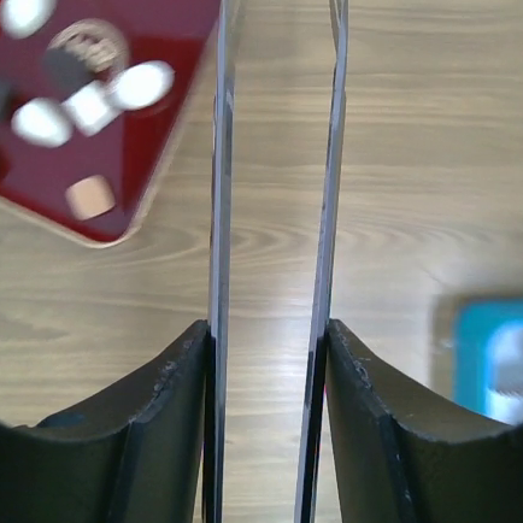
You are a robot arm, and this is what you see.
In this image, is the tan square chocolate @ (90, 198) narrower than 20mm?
no
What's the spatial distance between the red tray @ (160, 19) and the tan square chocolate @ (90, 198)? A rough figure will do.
141mm
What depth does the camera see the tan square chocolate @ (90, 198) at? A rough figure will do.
350mm
